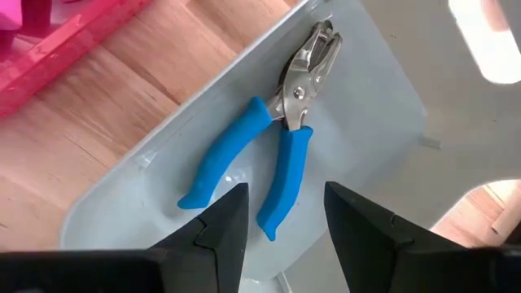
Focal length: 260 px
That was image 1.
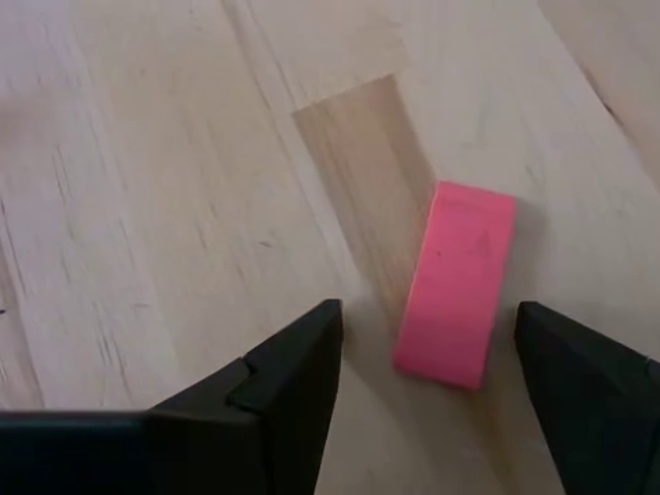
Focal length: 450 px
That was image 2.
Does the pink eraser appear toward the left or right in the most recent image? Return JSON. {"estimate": "right"}
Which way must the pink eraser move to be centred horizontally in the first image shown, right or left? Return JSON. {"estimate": "right"}
